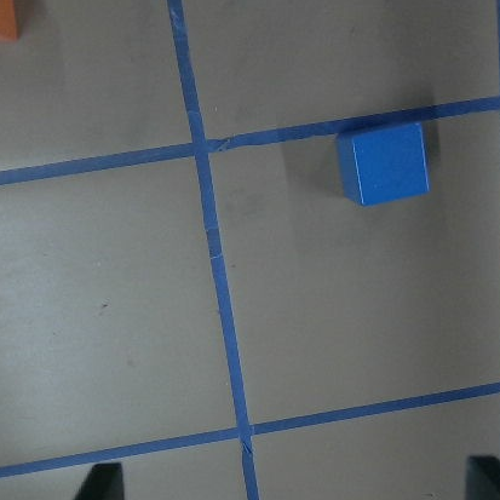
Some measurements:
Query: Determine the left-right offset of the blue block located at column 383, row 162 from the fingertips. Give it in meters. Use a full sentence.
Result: The lateral move that lines the hand up with the blue block located at column 383, row 162 is 0.078 meters right.
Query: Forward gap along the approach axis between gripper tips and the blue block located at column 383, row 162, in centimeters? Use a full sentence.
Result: The approach depth from the fingertips to the blue block located at column 383, row 162 is about 23.2 centimeters.
